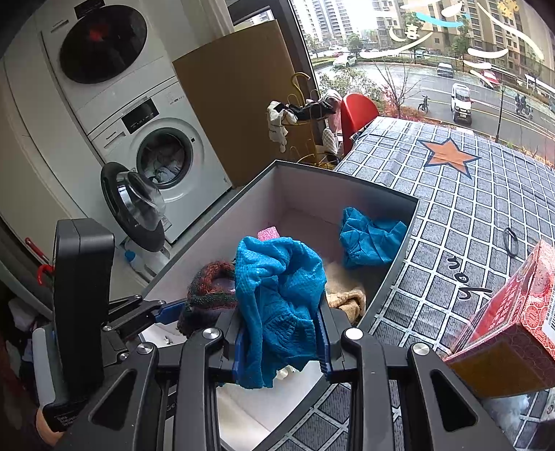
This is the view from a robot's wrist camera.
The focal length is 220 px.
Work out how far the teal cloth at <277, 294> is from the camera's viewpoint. 97 mm
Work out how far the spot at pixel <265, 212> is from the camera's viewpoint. 329 mm
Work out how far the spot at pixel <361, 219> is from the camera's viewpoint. 229 mm
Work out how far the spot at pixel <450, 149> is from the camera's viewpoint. 365 mm
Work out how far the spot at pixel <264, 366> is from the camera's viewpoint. 91 mm
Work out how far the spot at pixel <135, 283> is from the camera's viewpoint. 1030 mm
